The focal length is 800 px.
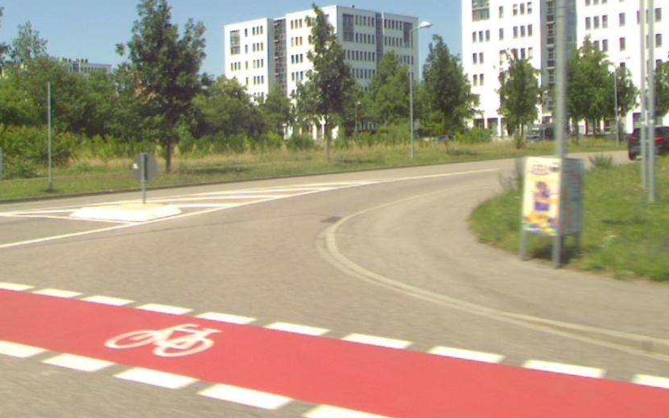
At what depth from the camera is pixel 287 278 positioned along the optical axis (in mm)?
9106

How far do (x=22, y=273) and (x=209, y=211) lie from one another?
7.70m

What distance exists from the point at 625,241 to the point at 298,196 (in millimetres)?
10524

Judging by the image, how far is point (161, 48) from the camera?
93.0 ft

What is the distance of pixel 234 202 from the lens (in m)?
18.6

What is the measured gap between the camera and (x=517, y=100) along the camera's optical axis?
5300 cm

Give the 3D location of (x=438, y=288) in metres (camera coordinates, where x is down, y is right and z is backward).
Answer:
(0.81, 1.09, -8.73)

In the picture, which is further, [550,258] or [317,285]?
[550,258]

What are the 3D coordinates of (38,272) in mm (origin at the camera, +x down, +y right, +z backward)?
(711, -3449, -9063)

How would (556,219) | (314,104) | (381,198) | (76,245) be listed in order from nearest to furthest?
1. (556,219)
2. (76,245)
3. (381,198)
4. (314,104)

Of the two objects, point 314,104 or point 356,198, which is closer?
point 356,198

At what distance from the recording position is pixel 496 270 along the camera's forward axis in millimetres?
9661

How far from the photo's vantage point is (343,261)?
10511mm

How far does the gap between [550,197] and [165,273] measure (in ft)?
15.2

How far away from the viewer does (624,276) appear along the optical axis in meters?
8.98

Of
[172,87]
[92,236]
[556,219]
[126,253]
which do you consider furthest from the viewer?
[172,87]

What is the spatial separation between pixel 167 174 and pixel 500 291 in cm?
2239

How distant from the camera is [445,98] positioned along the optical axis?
150 feet

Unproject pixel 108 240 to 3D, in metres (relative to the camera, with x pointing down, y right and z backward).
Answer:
(0.47, -3.51, -12.11)

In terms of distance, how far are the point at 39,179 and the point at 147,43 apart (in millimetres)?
6265

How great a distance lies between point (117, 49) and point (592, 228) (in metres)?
20.4

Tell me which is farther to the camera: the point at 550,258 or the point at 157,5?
the point at 157,5

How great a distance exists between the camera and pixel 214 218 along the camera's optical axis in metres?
15.4
